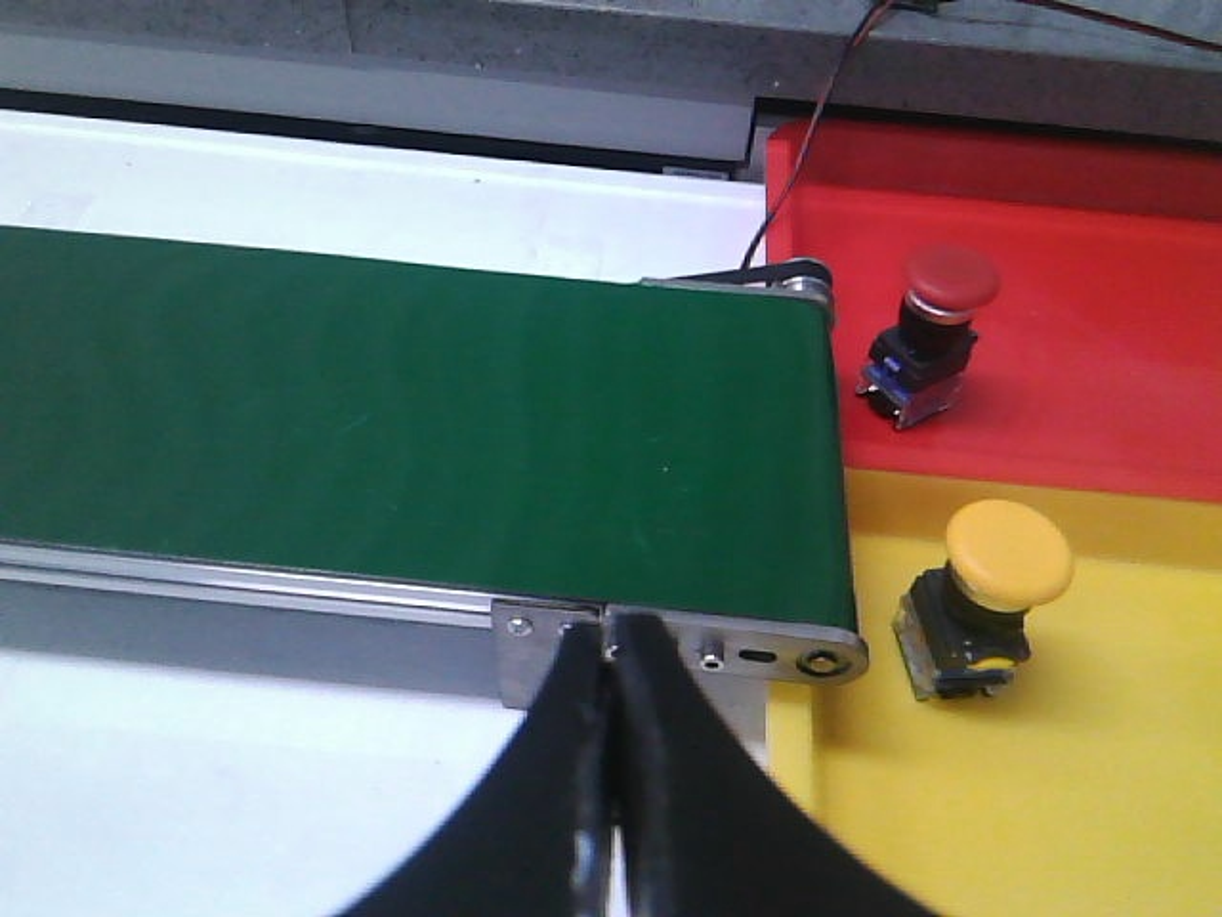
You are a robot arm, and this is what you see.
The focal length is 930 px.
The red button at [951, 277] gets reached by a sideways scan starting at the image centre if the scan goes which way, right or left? right
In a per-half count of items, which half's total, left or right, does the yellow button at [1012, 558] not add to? left
